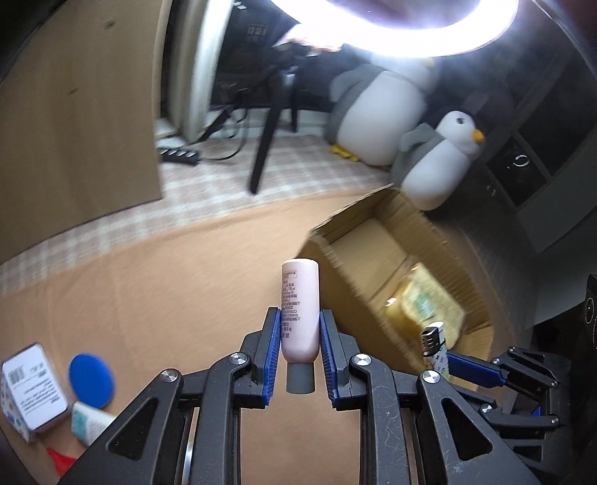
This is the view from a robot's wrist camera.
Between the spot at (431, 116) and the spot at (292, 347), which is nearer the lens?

spot at (292, 347)

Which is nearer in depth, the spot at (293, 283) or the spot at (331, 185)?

spot at (293, 283)

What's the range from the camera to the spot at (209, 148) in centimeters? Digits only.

29.0

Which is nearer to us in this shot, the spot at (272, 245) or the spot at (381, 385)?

spot at (381, 385)

